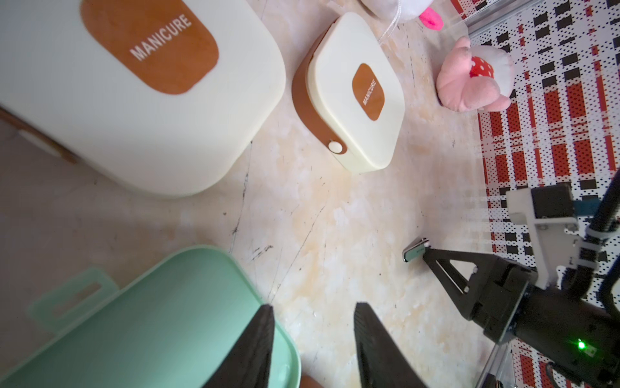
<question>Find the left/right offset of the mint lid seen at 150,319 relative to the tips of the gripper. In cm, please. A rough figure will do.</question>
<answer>Looks like 7 cm to the left.</answer>
